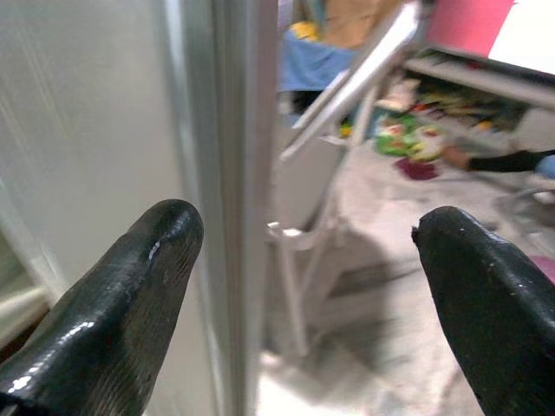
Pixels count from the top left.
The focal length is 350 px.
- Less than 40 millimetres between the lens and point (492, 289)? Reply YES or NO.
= NO
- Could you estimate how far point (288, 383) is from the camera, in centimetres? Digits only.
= 79.8
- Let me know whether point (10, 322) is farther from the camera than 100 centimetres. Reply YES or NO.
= NO
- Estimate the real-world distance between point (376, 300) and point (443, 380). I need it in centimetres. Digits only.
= 23.6
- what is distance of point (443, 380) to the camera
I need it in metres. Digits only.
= 0.819
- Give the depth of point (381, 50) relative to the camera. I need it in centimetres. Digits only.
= 41.2
